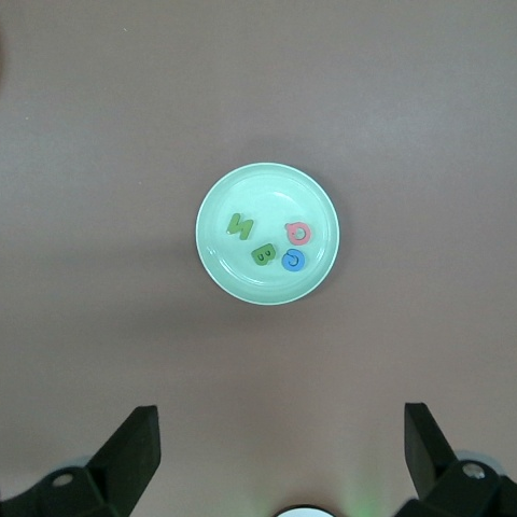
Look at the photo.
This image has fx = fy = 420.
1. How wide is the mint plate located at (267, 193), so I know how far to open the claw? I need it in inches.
Around 7.8 inches.
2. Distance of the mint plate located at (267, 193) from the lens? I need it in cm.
Around 58.5 centimetres.
